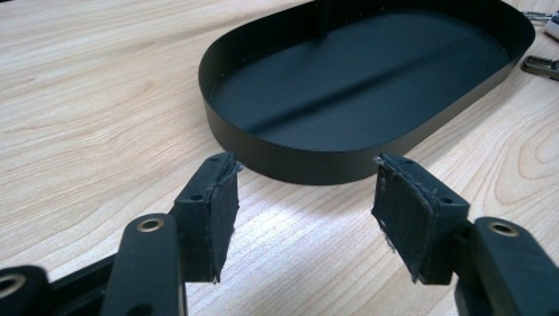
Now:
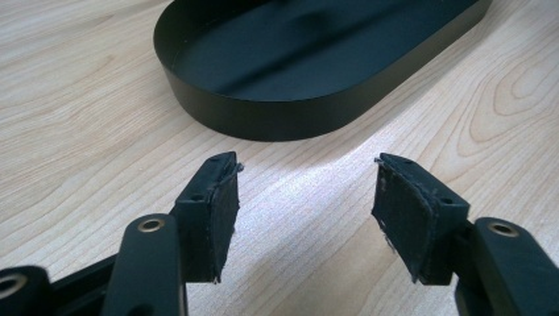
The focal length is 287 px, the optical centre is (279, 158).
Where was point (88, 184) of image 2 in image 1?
[124, 211]
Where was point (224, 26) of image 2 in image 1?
[259, 64]
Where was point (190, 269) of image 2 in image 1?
on the gripper
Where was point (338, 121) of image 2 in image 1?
[368, 171]
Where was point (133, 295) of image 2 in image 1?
on the gripper
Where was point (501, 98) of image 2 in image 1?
[526, 160]
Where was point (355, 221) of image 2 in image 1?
[382, 275]
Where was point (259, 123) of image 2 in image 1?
[294, 167]
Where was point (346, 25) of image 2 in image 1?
[375, 73]
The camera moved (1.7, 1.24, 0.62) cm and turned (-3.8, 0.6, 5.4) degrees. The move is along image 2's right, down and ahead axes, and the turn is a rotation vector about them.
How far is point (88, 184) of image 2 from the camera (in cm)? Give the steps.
Match in image 1: (124, 211)
Lens distortion: small
Corrected for the turn = (124, 211) rotated by (3.8, -0.6, -5.4) degrees = (127, 206)
Parallax in x = 127 − 88 = 39 px
Pixels from centre = 127 − 279 = -152 px
Depth = (focal length × move right − pixels from centre × move ahead) / parallax = (287 × 1.7 − (-152) × 0.62) / 39 = (487.9 − (-94.24)) / 39 = 582.14 / 39 = 14.9 cm
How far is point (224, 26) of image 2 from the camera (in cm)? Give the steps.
Match in image 1: (259, 64)
Lens distortion: small
Corrected for the turn = (259, 64) rotated by (3.8, -0.6, -5.4) degrees = (246, 45)
Parallax in x = 246 − 224 = 22 px
Pixels from centre = 246 − 279 = -33 px
Depth = (focal length × move right − pixels from centre × move ahead) / parallax = (287 × 1.7 − (-33) × 0.62) / 22 = (487.9 − (-20.46)) / 22 = 508.36 / 22 = 23.1 cm
